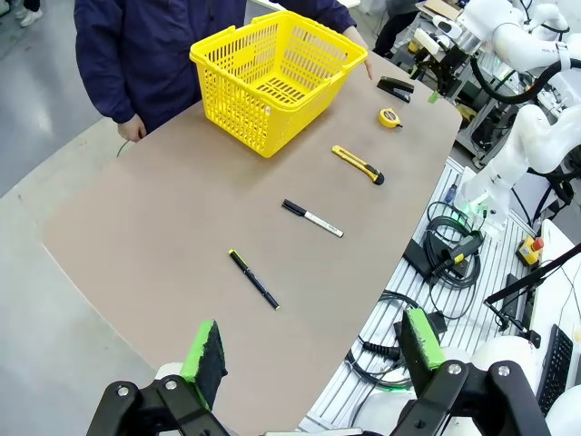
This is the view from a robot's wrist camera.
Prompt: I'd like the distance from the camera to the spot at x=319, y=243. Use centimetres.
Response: 64

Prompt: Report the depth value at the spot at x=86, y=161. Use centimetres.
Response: 157

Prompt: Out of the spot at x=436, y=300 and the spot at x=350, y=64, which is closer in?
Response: spot at x=350, y=64

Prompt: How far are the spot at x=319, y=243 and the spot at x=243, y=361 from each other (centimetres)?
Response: 27

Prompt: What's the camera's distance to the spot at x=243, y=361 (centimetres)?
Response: 49

